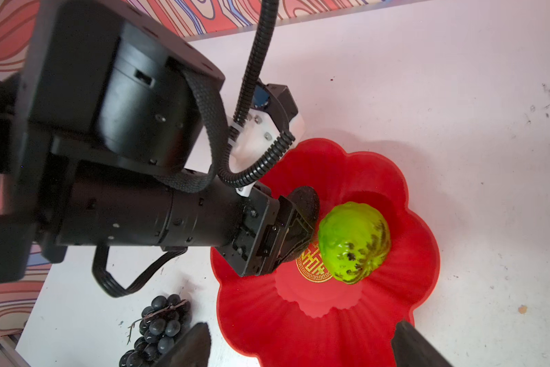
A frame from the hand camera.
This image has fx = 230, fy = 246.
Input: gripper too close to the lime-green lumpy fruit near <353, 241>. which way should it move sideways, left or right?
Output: left
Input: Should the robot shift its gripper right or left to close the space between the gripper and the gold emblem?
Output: right
